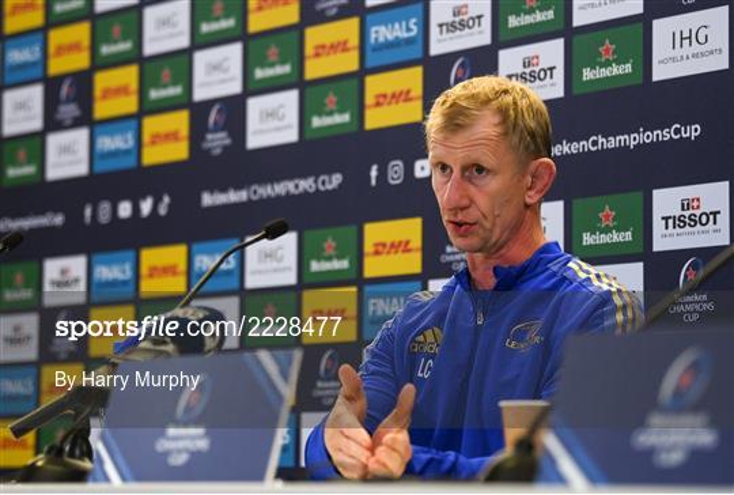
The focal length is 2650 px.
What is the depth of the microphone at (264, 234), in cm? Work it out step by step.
Edges: (175, 307), (288, 224)
Physical size parallel to the image plane ≈ 29.8 cm
Size in the image = sqrt((288 - 175)^2 + (307 - 224)^2) = 140 px
Depth = focal length * physical size / size in the image = 2650 * 29.8 / 140 = 564.1 cm
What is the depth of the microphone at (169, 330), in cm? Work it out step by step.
Edges: (115, 344), (225, 333)
Physical size parallel to the image plane ≈ 17.6 cm
Size in the image = sqrt((225 - 115)^2 + (344 - 333)^2) = 111 px
Depth = focal length * physical size / size in the image = 2650 * 17.6 / 111 = 420.2 cm
